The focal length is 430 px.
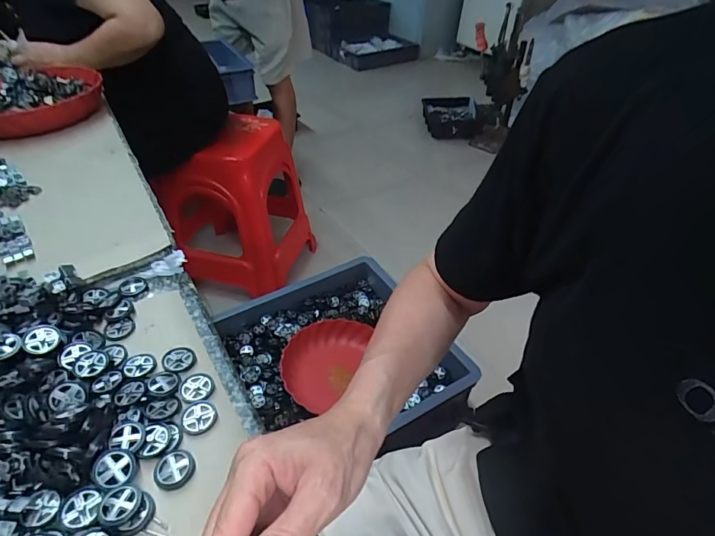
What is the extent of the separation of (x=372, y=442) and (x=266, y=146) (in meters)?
1.068

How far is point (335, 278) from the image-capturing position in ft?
3.342

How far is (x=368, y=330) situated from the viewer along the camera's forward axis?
0.974m

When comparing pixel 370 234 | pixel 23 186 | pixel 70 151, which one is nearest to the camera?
pixel 23 186

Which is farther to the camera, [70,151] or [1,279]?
[70,151]

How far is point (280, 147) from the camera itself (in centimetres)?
125.2

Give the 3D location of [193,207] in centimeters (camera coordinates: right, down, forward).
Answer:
(-56.2, -20.7, 147.6)

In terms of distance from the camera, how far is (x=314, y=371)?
88.4 centimetres

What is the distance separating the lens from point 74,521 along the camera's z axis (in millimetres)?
285

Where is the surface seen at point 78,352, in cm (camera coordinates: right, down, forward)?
(-24.7, 7.5, 38.0)

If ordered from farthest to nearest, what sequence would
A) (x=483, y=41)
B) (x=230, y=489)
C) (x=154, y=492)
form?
1. (x=483, y=41)
2. (x=154, y=492)
3. (x=230, y=489)

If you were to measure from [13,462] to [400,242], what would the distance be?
173.9cm

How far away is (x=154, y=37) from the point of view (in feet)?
2.944

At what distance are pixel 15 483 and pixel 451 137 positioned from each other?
7.378 feet

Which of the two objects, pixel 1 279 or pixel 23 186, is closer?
pixel 1 279

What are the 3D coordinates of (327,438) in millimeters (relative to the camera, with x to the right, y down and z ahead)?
(-17, 94, 238)

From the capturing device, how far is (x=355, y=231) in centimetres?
179.2

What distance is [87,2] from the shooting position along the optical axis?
824 millimetres

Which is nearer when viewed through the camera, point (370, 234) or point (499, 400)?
point (499, 400)

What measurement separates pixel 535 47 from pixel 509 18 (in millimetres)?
259

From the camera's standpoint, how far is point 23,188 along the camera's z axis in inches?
21.80

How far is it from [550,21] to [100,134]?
212.3 cm

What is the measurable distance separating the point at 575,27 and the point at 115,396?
213.6 centimetres
